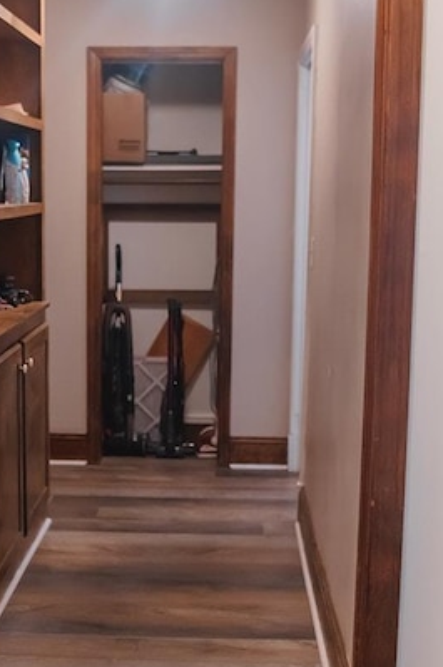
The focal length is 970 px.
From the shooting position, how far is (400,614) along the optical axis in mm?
1851

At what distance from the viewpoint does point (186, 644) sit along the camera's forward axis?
3.17 m

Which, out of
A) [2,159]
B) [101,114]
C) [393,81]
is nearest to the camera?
[393,81]

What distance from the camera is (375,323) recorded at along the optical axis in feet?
5.83

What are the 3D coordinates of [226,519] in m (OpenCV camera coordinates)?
(0.02, 0.84, 4.40)

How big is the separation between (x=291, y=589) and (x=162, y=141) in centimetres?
291

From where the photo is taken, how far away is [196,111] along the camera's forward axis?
18.4 ft

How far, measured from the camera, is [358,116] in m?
2.74

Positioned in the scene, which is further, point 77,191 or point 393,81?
point 77,191

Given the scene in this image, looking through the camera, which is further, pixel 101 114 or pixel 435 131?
pixel 101 114

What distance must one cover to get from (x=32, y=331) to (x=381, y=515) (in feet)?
7.40

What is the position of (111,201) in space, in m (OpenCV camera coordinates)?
(-0.63, -0.75, 5.54)

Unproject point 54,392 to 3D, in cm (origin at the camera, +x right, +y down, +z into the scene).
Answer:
(-90, 31, 516)

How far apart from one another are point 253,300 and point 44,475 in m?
1.55

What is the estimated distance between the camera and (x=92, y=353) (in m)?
5.14

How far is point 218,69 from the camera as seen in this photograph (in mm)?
5541

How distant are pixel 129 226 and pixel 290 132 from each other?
113 cm

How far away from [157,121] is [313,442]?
2448mm

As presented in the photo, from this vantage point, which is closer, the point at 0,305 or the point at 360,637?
the point at 360,637

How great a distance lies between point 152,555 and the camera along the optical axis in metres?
3.91

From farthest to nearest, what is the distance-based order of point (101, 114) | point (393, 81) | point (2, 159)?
point (101, 114) → point (2, 159) → point (393, 81)

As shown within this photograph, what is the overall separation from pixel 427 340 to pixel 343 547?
4.08 ft

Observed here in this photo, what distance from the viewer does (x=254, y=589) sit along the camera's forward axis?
11.9 ft
